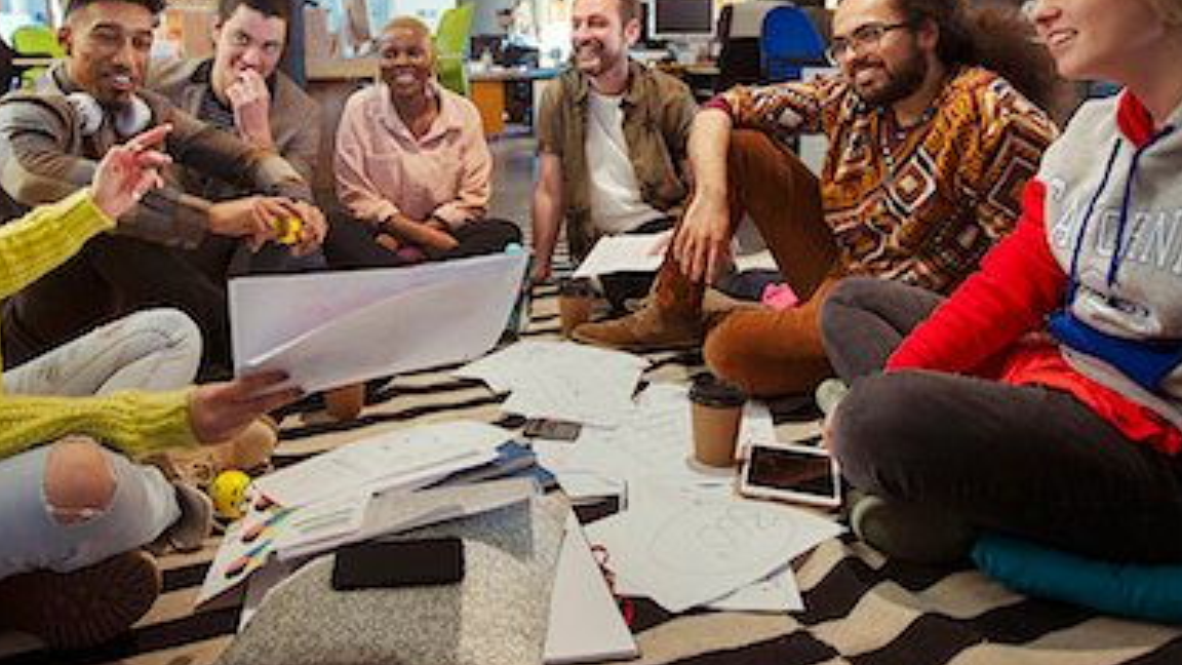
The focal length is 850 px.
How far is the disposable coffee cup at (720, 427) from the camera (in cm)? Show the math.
Endpoints: (718, 378), (704, 468)
True span ≈ 16.1 cm
Span in the image = √((718 - 704)² + (468 - 378)²) = 91 px
Depth = focal length · true span / span in the image = 850 · 16.1 / 91 = 150.4 cm
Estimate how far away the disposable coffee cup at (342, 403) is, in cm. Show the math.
Endpoints: (323, 403), (365, 403)
True span ≈ 8.9 cm
Span in the image = 365 - 323 = 42 px
Depth = focal length · true span / span in the image = 850 · 8.9 / 42 = 180.1 cm
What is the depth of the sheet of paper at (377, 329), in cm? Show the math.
Endpoints: (231, 329), (520, 297)
True span ≈ 30.9 cm
Span in the image = √((520 - 231)² + (329 - 297)²) = 291 px
Depth = focal length · true span / span in the image = 850 · 30.9 / 291 = 90.3 cm
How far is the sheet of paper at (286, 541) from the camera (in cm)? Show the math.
Endpoints: (207, 571), (373, 495)
True span ≈ 25.3 cm
Span in the image = √((373 - 207)² + (571 - 495)²) = 183 px
Depth = focal length · true span / span in the image = 850 · 25.3 / 183 = 117.5 cm
